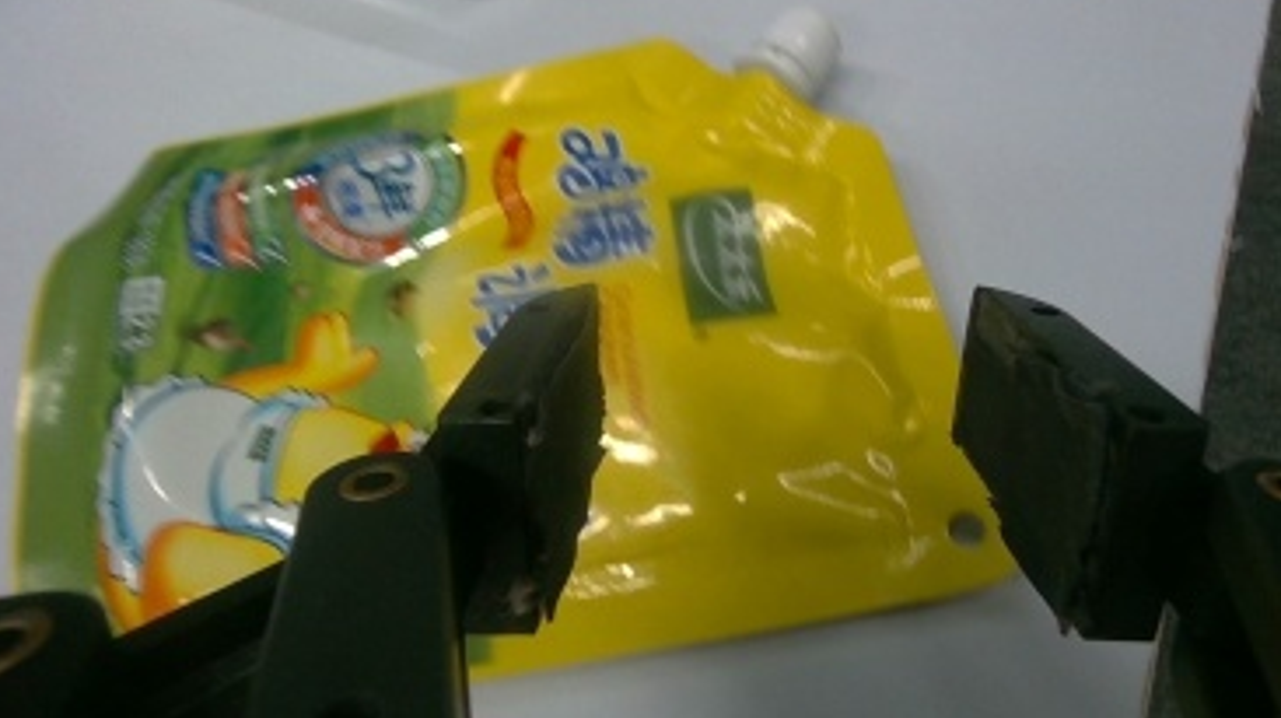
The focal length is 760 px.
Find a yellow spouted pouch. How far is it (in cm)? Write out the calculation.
Pixel: (736, 292)
Edges: (21, 462), (934, 294)
Apparent size = sqrt((934 - 21)^2 + (462 - 294)^2) = 928 px
Real size: about 20.0 cm
Distance from the camera = focal length * real size / apparent size = 760 * 20.0 / 928 = 16.4 cm
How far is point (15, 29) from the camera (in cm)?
28.5
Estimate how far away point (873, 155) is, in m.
0.18
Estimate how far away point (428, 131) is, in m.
0.20
